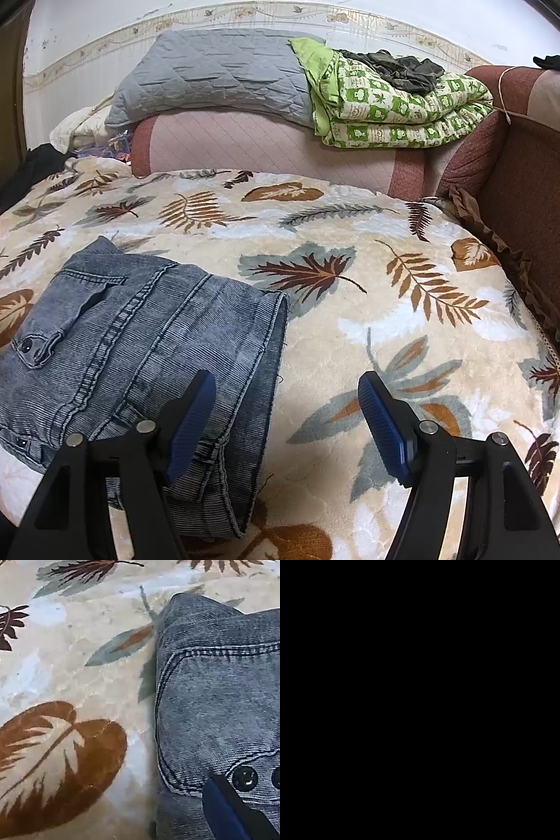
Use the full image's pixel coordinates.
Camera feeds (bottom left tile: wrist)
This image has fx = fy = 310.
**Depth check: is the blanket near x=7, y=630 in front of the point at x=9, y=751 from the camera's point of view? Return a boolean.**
false

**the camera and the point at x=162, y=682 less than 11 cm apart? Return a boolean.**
false

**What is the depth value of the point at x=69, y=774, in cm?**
Somewhere near 21.9 cm.

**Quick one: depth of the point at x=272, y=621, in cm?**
The camera is 22.5 cm from the point at x=272, y=621.

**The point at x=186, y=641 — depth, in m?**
About 0.223 m from the camera.

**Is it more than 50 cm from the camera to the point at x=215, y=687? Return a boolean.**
false

